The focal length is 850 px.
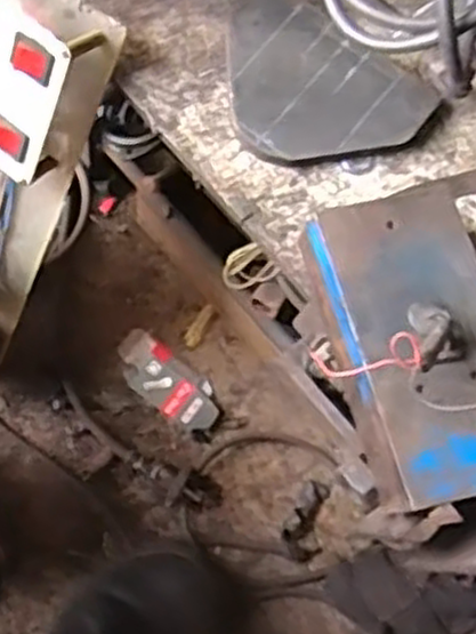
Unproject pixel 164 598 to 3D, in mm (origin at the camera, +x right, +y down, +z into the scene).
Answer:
(-61, 222, 707)

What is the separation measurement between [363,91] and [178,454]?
1.256 feet

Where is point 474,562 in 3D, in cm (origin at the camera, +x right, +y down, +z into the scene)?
(12.6, 13.1, 50.1)

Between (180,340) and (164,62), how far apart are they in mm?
326

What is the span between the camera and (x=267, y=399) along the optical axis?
80.8 cm

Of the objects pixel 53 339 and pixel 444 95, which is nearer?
pixel 444 95

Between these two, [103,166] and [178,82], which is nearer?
[178,82]

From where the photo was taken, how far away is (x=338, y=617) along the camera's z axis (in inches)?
30.35

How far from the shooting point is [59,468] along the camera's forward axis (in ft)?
2.494

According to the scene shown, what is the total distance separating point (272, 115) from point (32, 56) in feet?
0.508

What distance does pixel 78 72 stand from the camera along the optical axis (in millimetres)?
531

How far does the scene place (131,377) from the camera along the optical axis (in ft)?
2.577

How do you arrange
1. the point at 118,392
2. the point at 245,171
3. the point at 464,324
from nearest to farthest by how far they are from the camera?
the point at 464,324 < the point at 245,171 < the point at 118,392

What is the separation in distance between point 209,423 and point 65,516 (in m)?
0.150

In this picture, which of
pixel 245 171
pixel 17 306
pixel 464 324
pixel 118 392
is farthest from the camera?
pixel 118 392

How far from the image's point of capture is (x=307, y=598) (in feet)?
2.541

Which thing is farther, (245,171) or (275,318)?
(275,318)

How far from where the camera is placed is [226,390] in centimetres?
80.6

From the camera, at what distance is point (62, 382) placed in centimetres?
78.3

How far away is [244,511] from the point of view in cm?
78.0

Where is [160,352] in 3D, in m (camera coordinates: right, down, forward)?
(-0.073, 0.032, 0.796)

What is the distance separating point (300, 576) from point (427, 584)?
0.339 ft

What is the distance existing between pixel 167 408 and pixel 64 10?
15.11 inches
